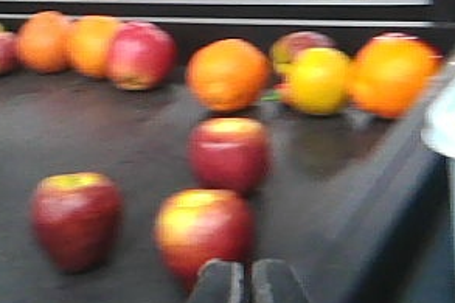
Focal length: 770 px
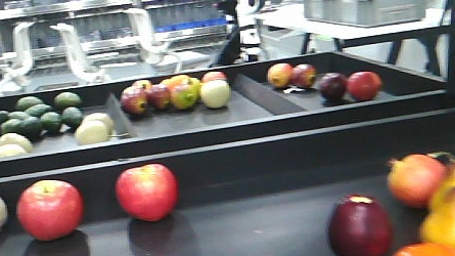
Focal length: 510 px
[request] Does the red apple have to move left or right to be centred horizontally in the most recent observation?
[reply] Right
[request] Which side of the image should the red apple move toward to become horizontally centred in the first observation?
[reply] Right
